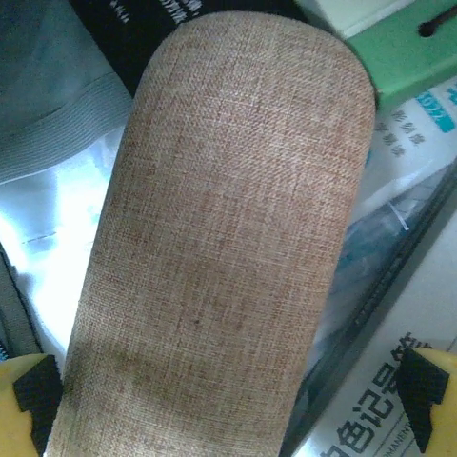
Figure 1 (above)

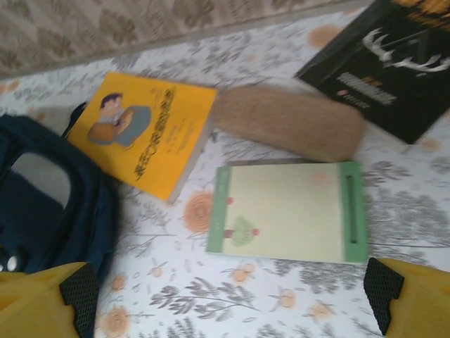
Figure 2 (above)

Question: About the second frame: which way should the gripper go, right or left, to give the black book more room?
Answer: left

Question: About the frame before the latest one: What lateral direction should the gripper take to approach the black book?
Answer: left

